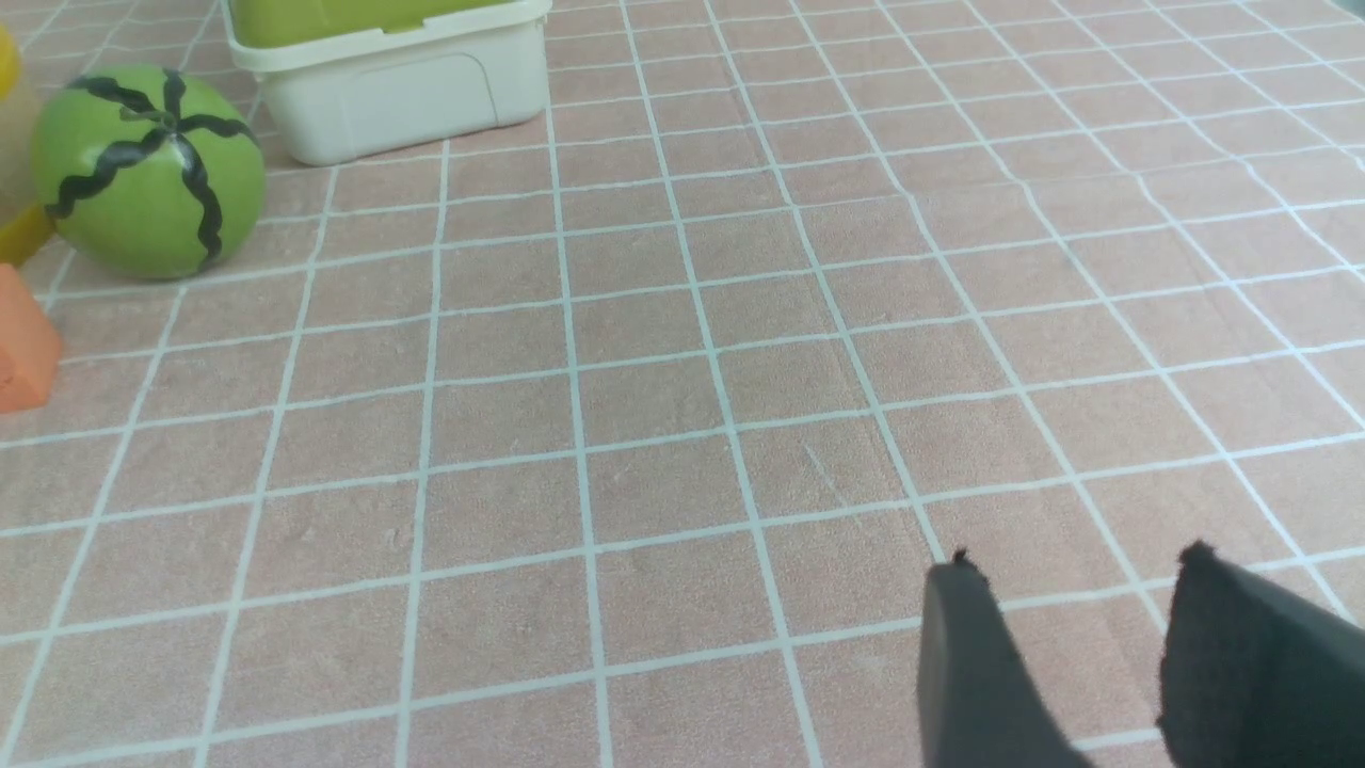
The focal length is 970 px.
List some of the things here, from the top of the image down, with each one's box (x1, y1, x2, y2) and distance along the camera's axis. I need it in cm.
- white plastic container: [224, 0, 551, 165]; 42.3 cm
- yellow object: [0, 26, 53, 267]; 39.2 cm
- green watermelon: [32, 66, 266, 279]; 34.2 cm
- orange block: [0, 263, 62, 413]; 33.2 cm

